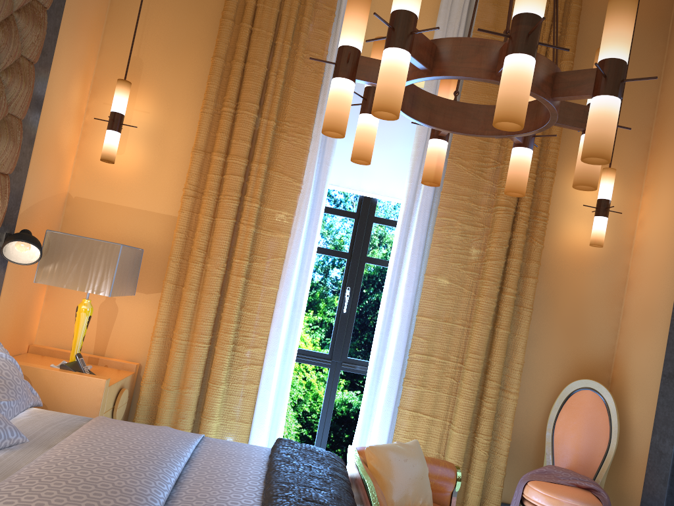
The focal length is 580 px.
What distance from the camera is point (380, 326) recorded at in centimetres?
392

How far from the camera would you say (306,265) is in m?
3.89

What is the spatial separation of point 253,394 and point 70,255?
1405mm

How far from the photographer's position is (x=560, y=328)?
161 inches

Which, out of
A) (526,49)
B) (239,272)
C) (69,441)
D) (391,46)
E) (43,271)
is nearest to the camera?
(526,49)

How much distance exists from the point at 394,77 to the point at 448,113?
75 cm

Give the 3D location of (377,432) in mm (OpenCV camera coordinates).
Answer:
(264, 1092, 3813)

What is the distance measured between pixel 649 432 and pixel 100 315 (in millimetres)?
3571

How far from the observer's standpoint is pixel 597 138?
1.80 meters

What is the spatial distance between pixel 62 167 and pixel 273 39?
160cm

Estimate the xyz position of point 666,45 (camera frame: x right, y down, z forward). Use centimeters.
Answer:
(239, -159, 423)

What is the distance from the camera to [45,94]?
3324mm

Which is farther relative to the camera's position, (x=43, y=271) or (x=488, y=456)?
(x=488, y=456)

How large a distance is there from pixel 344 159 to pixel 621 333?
7.57 ft

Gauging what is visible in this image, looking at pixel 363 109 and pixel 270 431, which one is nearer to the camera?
pixel 363 109

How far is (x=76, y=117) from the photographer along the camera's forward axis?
3.80 meters

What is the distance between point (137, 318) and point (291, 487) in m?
2.05

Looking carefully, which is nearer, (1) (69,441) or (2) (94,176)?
(1) (69,441)

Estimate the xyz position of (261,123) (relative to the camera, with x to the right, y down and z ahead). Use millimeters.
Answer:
(-490, -921, 3797)

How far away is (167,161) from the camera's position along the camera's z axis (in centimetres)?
394

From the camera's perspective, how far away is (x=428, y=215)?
391cm

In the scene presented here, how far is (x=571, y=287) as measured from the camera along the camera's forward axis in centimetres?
411

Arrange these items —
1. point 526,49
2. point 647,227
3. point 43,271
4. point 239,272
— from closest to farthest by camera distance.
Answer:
point 526,49 → point 43,271 → point 239,272 → point 647,227
